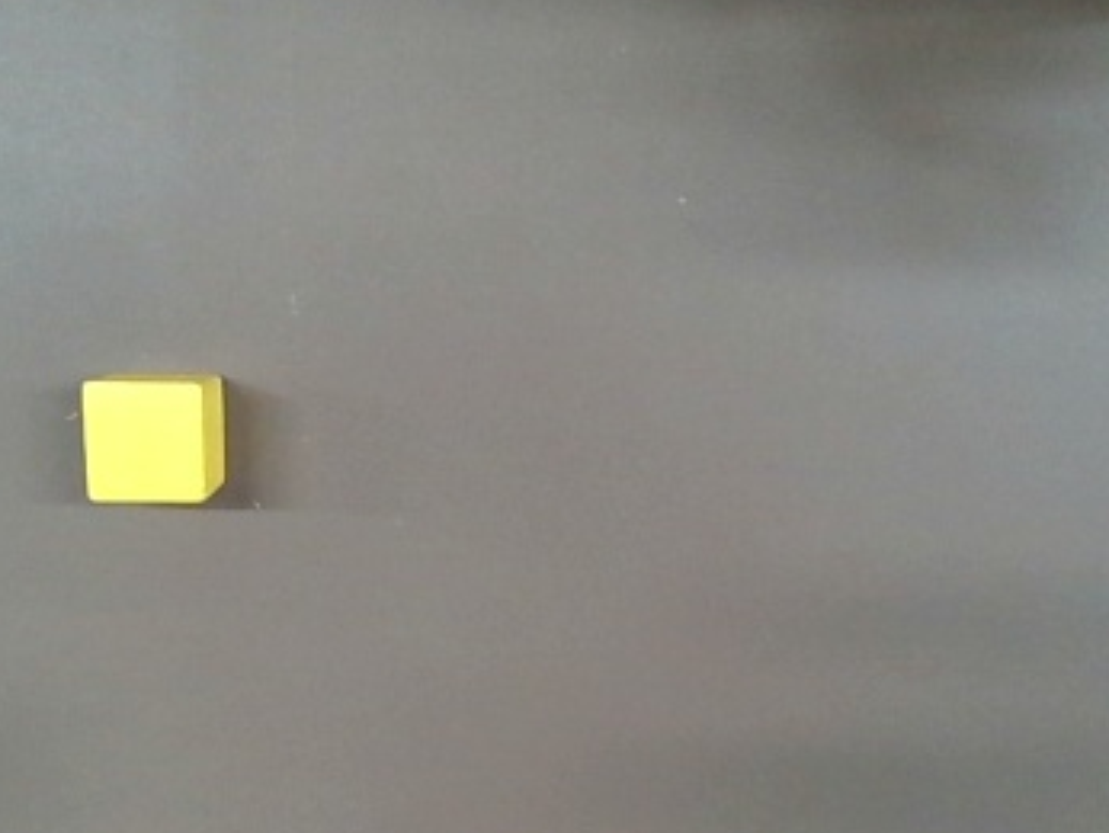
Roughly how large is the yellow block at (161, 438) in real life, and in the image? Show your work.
Actual span ≈ 5.6 cm
Edge pixels: (84, 438), (222, 438)
Span in pixels = 222 − 84 = 138 px
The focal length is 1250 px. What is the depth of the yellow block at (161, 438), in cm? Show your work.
Distance from the camera = focal length × actual span / span in pixels = 1250 × 5.6 / 138 = 50.7 cm
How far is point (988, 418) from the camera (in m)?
0.56
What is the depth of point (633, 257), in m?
0.54
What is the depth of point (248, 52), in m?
0.52
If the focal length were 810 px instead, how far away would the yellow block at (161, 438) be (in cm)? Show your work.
Distance from the camera = focal length × actual span / span in pixels = 810 × 5.6 / 138 = 32.9 cm
